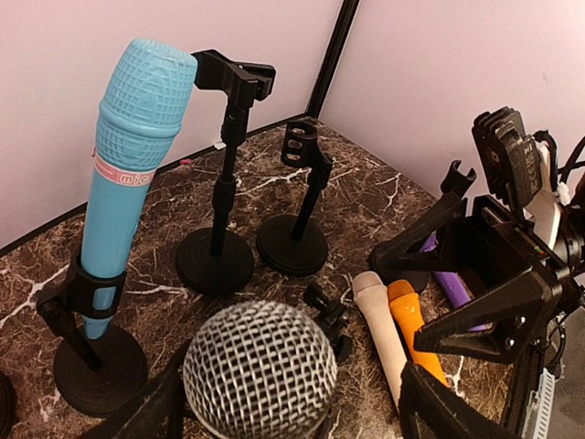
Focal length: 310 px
A gripper heading camera-right to come level with the blue microphone halts here. Which error is this, stopped short or overshot?
a: stopped short
b: overshot
=> b
If the gripper moved sideways into the blue microphone, which side of the gripper, right or left, would trail behind the contact, as the camera sees it?
a: left
b: right
=> b
